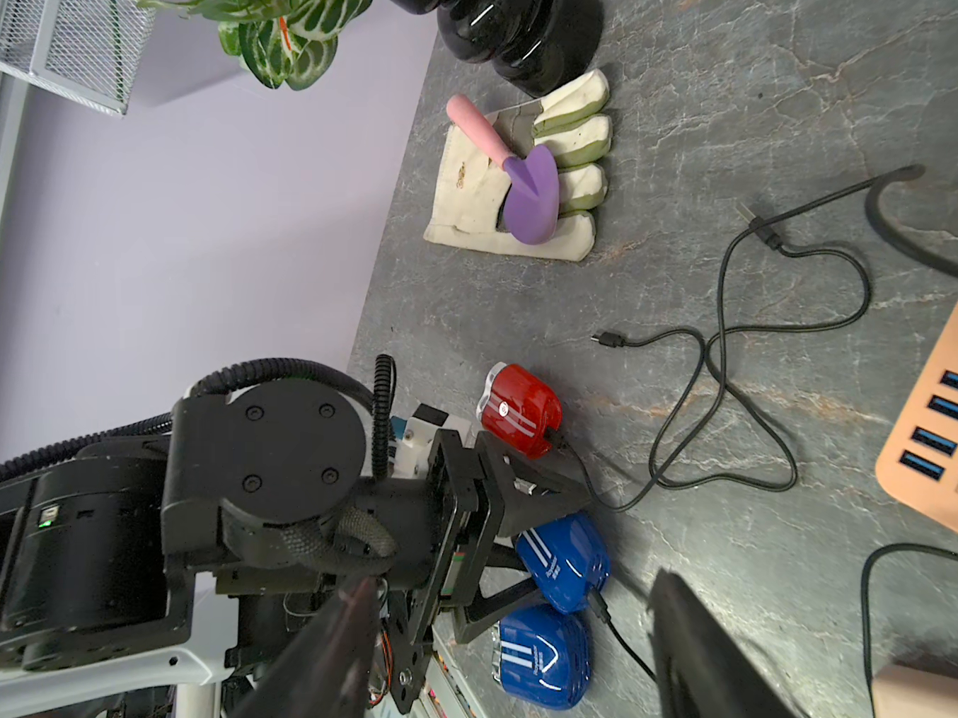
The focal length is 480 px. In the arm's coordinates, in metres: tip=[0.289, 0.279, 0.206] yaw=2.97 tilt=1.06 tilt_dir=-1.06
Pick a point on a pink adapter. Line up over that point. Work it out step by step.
Pink adapter: at (927, 716)
Where the gripper would land: (830, 537)
Error right in the image ≈ 0.029 m
Error up in the image ≈ -0.052 m
Image right, in the arm's axes = (cos(yaw), sin(yaw)) = (cos(2.97), sin(2.97)) = (-0.985, 0.171)
Image up, in the arm's axes = (-sin(yaw), cos(yaw)) = (-0.171, -0.985)
Move = error right * image right + error up * image up = 0.029 * (-0.985, 0.171) + (-0.052) * (-0.171, -0.985) = (-0.020, 0.056) m
Target = tip + move = (0.289, 0.279) + (-0.020, 0.056) = (0.269, 0.335) m
Distance to move = sqrt((-0.020)^2 + 0.056^2) = 0.059 m
Lined up before the move (within 0.02 m)? 0.059 >= 0.02, so no
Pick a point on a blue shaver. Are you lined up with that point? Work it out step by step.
Blue shaver: at (564, 561)
Where the gripper would land: (830, 537)
Error right in the image ≈ -0.130 m
Error up in the image ≈ -0.021 m
Image right, in the arm's axes = (cos(yaw), sin(yaw)) = (cos(2.97), sin(2.97)) = (-0.985, 0.171)
Image up, in the arm's axes = (-sin(yaw), cos(yaw)) = (-0.171, -0.985)
Move = error right * image right + error up * image up = -0.130 * (-0.985, 0.171) + (-0.021) * (-0.171, -0.985) = (0.132, -0.002) m
Target = tip + move = (0.289, 0.279) + (0.132, -0.002) = (0.421, 0.277) m
Distance to move = sqrt(0.132^2 + (-0.002)^2) = 0.132 m
Lined up (within 0.02 m)? 0.132 >= 0.02, so no
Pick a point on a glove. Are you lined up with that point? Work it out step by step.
Glove: at (473, 214)
Where the gripper would land: (830, 537)
Error right in the image ≈ -0.262 m
Error up in the image ≈ 0.258 m
Image right, in the arm's axes = (cos(yaw), sin(yaw)) = (cos(2.97), sin(2.97)) = (-0.985, 0.171)
Image up, in the arm's axes = (-sin(yaw), cos(yaw)) = (-0.171, -0.985)
Move = error right * image right + error up * image up = -0.262 * (-0.985, 0.171) + 0.258 * (-0.171, -0.985) = (0.214, -0.299) m
Target = tip + move = (0.289, 0.279) + (0.214, -0.299) = (0.503, -0.020) m
Distance to move = sqrt(0.214^2 + (-0.299)^2) = 0.368 m
Lined up (within 0.02 m)? 0.368 >= 0.02, so no
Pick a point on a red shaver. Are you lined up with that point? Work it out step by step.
Red shaver: at (518, 411)
Where the gripper would land: (830, 537)
Error right in the image ≈ -0.176 m
Error up in the image ≈ 0.068 m
Image right, in the arm's axes = (cos(yaw), sin(yaw)) = (cos(2.97), sin(2.97)) = (-0.985, 0.171)
Image up, in the arm's axes = (-sin(yaw), cos(yaw)) = (-0.171, -0.985)
Move = error right * image right + error up * image up = -0.176 * (-0.985, 0.171) + 0.068 * (-0.171, -0.985) = (0.162, -0.097) m
Target = tip + move = (0.289, 0.279) + (0.162, -0.097) = (0.451, 0.182) m
Distance to move = sqrt(0.162^2 + (-0.097)^2) = 0.189 m
Lined up (within 0.02 m)? 0.189 >= 0.02, so no
